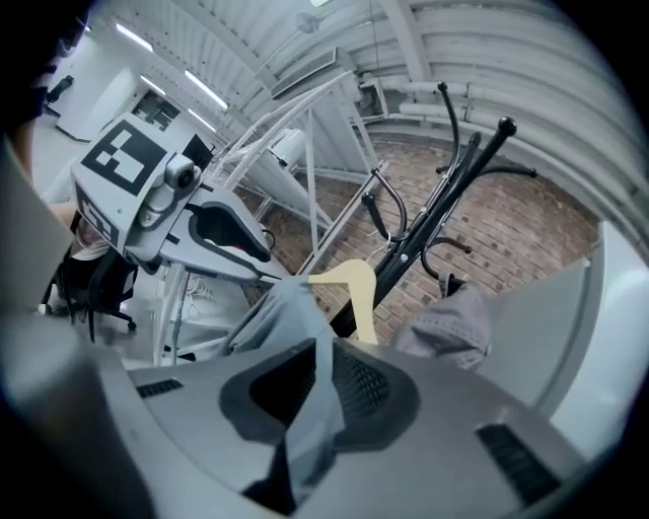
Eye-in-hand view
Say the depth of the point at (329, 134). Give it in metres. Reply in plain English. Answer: From the viewpoint of this photo, the point at (329, 134) is 0.748 m away.
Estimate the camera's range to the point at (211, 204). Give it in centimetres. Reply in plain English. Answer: The range from the camera to the point at (211, 204) is 12.8 cm.
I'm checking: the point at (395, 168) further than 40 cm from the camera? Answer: Yep.
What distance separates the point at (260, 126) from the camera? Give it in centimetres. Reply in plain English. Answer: The distance from the camera to the point at (260, 126) is 94.3 cm.
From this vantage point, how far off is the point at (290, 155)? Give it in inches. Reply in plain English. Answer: Relative to the camera, the point at (290, 155) sits at a depth of 27.4 in.
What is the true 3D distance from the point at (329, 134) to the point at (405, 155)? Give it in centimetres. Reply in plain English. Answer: The Euclidean distance from the point at (329, 134) to the point at (405, 155) measures 58.5 cm.
